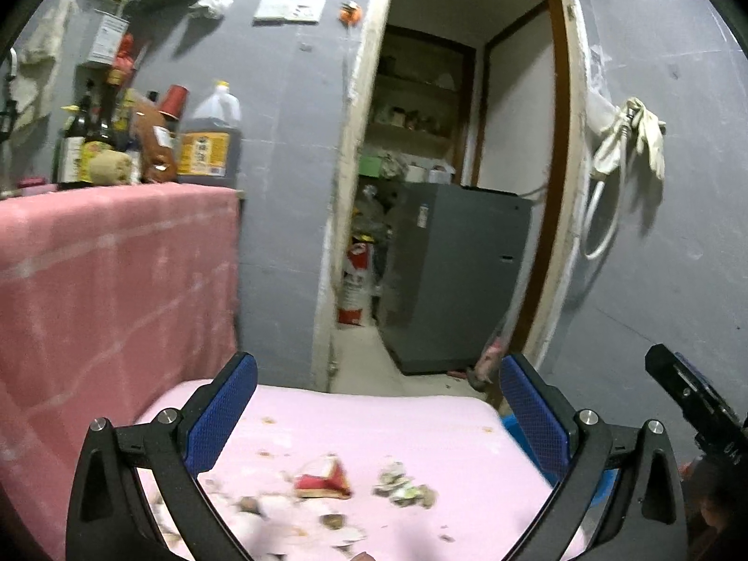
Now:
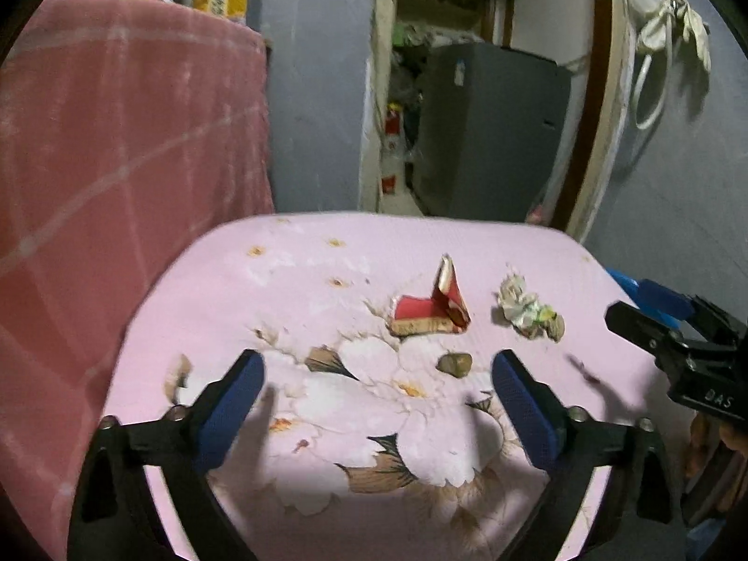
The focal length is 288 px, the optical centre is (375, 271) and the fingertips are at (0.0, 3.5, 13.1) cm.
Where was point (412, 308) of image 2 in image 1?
[309, 483]
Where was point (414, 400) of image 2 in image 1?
[301, 538]
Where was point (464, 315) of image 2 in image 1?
[347, 490]
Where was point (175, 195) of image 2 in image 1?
[154, 357]
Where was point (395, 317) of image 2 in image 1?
[298, 486]
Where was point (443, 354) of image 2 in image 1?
[325, 514]
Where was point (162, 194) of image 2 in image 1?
[144, 358]
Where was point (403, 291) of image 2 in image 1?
[309, 466]
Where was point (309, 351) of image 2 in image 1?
[239, 498]
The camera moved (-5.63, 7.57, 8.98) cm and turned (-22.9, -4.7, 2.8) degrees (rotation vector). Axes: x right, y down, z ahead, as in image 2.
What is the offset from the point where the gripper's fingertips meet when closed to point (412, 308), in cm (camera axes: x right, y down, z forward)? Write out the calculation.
In image 1: (309, 483)
Lens distortion: too large to triangulate
Depth: about 17.6 cm
Right of the camera = (x - centre x) * depth / focal length = (412 - 375) * 17.6 / 288 = 2.3 cm
Down from the camera = (y - centre y) * depth / focal length = (308 - 271) * 17.6 / 288 = 2.3 cm
Offset = (right, down, depth) - fingertips = (2.3, 2.3, 17.6) - (0.0, 3.5, 13.1) = (2.3, -1.2, 4.5) cm
Would closing now pinch that exact spot? no
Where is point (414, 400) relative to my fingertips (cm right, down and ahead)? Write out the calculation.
In image 1: (301, 538)
Lens distortion: too large to triangulate
Depth: about 13.8 cm
Right of the camera: about 2.0 cm
Down from the camera: about 6.7 cm
Offset = (right, down, depth) - fingertips = (2.0, 6.7, 13.8) - (0.0, 3.5, 13.1) = (2.0, 3.2, 0.7) cm
Would closing now pinch that exact spot? no
